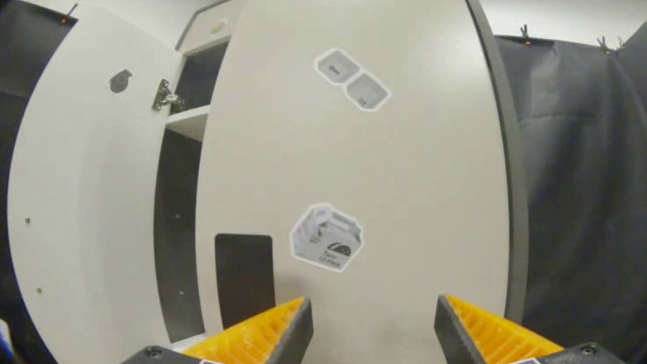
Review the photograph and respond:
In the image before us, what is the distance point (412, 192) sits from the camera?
0.224m

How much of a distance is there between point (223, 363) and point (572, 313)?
37.23 inches

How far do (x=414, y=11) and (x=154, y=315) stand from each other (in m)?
0.606

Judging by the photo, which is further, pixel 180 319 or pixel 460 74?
pixel 180 319

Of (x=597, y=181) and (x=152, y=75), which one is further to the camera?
(x=597, y=181)

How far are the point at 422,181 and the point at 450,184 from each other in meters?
0.024

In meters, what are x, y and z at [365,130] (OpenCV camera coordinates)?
(0.035, -0.051, 0.238)

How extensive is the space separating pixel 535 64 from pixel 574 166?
40.7 centimetres

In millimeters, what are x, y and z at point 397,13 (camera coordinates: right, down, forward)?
(74, -218, 260)

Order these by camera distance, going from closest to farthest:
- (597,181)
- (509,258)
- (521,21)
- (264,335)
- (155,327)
1. (264,335)
2. (509,258)
3. (155,327)
4. (597,181)
5. (521,21)

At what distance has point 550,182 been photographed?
59.4 centimetres

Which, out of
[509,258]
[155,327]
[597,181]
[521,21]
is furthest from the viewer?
[521,21]

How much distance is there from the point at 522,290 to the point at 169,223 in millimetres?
503

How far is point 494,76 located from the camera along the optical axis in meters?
0.234

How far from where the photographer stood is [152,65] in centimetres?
36.8

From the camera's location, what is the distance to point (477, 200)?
0.708ft

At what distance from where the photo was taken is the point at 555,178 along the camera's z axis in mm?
589

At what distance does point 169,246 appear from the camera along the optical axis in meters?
0.420

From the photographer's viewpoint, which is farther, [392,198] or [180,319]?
[180,319]

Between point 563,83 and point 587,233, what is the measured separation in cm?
55.0

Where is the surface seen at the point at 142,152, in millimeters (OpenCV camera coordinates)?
(-285, -53, 375)

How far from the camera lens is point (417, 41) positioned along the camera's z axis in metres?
0.250

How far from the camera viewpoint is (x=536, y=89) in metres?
0.645
